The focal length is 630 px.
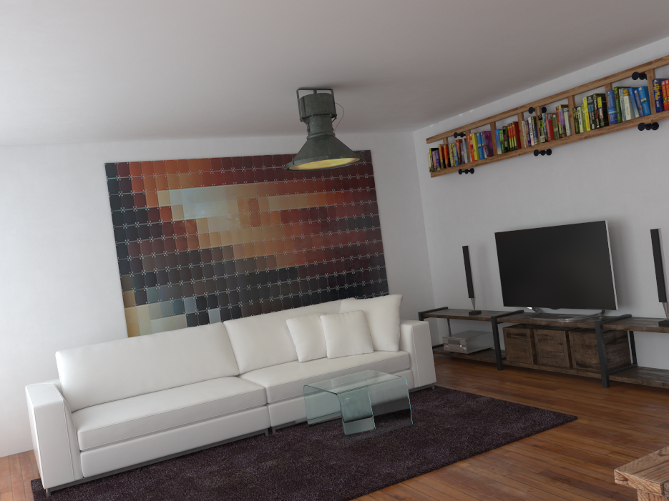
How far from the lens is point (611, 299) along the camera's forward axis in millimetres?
4921

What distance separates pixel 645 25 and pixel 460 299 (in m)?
3.41

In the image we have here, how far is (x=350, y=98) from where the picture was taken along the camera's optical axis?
16.8ft

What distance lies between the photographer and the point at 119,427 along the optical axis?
13.7ft

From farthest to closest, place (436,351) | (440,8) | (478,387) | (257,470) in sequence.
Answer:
(436,351) → (478,387) → (257,470) → (440,8)

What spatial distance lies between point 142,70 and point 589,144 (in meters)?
3.52

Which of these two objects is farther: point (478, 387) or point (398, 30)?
point (478, 387)

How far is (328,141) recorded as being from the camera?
4493mm

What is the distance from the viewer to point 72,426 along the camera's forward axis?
13.3 feet

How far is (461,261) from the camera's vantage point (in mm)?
6729

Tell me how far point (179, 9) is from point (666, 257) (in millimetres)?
3813

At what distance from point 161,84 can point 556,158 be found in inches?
132

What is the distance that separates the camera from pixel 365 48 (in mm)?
3850

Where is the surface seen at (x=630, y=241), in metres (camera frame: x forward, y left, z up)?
(4.94, -2.30, 0.07)

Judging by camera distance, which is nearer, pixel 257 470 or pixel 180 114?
pixel 257 470

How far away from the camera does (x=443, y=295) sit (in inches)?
278

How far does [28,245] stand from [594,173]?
4.68 m

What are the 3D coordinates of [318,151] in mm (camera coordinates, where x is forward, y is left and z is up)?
(4422, 115, 687)

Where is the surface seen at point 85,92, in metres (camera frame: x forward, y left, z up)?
(4.00, 1.57, 1.00)

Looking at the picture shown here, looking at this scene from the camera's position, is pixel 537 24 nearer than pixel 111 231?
Yes

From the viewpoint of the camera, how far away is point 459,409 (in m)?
4.68

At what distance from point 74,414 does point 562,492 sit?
327 cm

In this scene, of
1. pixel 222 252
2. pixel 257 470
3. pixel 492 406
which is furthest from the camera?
pixel 222 252
